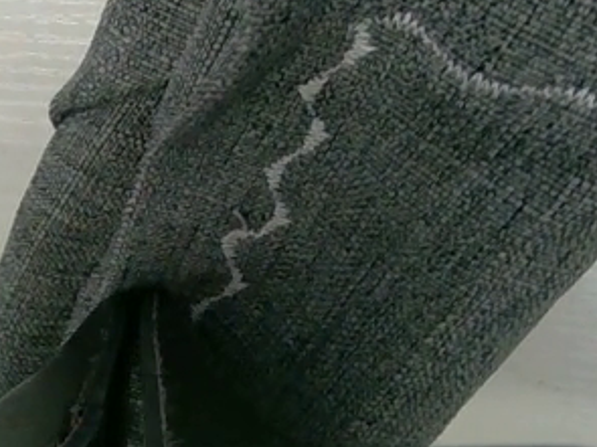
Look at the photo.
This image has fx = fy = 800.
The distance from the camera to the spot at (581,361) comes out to one hundred fifty-three millimetres.
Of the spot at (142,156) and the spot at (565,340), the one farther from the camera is the spot at (565,340).
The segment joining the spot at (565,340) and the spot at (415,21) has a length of sixty-nine millimetres.
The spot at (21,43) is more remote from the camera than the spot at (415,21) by thirty-one millimetres.
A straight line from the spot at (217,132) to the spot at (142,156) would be fourteen millimetres long.
